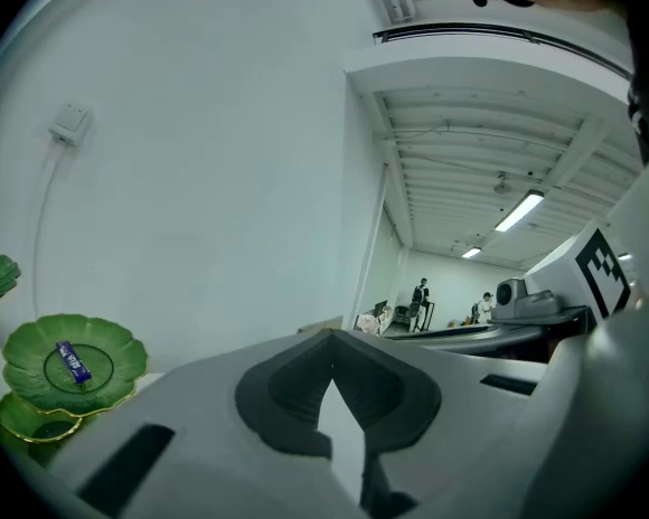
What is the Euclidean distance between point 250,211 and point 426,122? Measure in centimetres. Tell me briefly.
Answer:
Straight-line distance, point 250,211 to point 426,122: 178.9 centimetres.
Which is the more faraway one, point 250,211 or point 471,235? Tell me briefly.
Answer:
As for point 250,211 and point 471,235, the farther away is point 471,235.
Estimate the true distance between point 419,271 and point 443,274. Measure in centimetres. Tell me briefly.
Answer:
In the real scene, point 419,271 and point 443,274 are separated by 77.0 centimetres, point to point.
